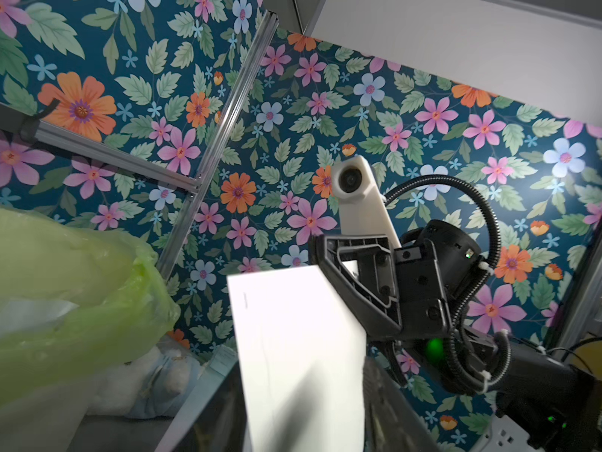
Q1. What margin of depth does the spot at pixel <461, 150> have over the plain white receipt at <297, 351>? No need to be exact. Reply in plain English.
A1. About 563 mm.

Q2. How much distance lies between the spot at pixel <543, 83> and the plain white receipt at <297, 351>, point to point? No need to be exact. Reply in plain English.
A2. Roughly 927 mm in a straight line.

Q3. What's the camera depth reading for the spot at pixel <93, 293>? No need to be exact. Reply in plain English.
A3. Roughly 347 mm.

Q4. Say the depth of the spot at pixel <235, 179>. No need to be exact. Reply in plain English.
A4. It's 807 mm away.

Q5. So how far away from us is the spot at pixel <381, 46> in this picture? No need to be exact. Reply in plain English.
A5. About 758 mm.

Q6. What is the distance between the camera and the spot at pixel <201, 335>? No need to be exact. Reply in plain English.
A6. 803 mm, roughly.

Q7. what depth is the spot at pixel <512, 26> at
No need to be exact. Reply in plain English.
A7. Close to 677 mm.

Q8. I'd like the distance from the camera to the spot at pixel <543, 83>. No need to be exact. Reply in plain English.
A8. Depth: 640 mm.

